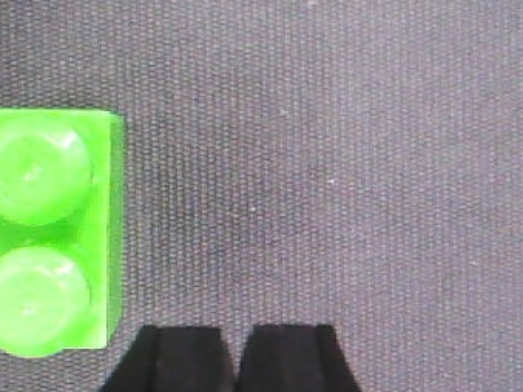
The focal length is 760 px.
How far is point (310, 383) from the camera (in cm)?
9.3
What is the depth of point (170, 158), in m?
0.23
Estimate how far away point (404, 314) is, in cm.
23.1
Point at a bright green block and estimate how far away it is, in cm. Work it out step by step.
Position in the image: (50, 165)
Edges: (48, 354), (51, 110)
Span in the image = √((51 − 48)² + (354 − 110)²) = 244 px
True span ≈ 5.8 cm
Distance = focal length × true span ÷ span in the image = 760 × 5.8 ÷ 244 = 18.1 cm
